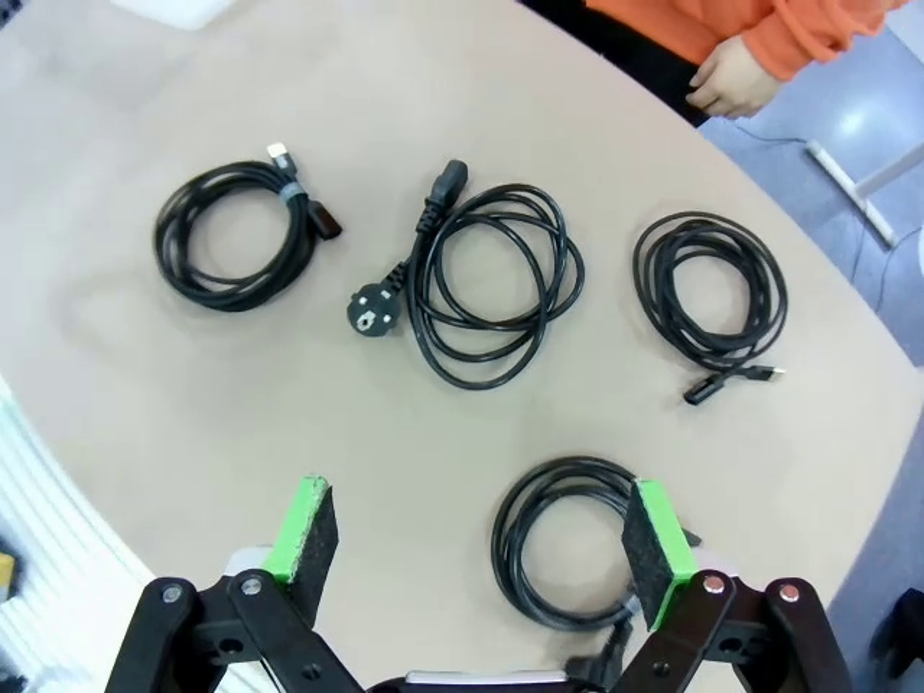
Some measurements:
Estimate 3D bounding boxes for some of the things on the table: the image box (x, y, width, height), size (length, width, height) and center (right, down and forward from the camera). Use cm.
coiled black cable: [348, 162, 237, 228]; [16.9, 13.1, 3.4]; [1.9, -5.5, 37.2] cm
coiled black cable: [491, 456, 143, 175]; [12.5, 10.0, 2.1]; [7.1, 13.8, 34.7] cm
coiled black cable: [153, 144, 188, 168]; [12.9, 12.3, 2.5]; [-17.0, -8.6, 36.9] cm
coiled black cable: [632, 211, 156, 193]; [15.2, 14.4, 2.3]; [21.1, -4.2, 38.7] cm

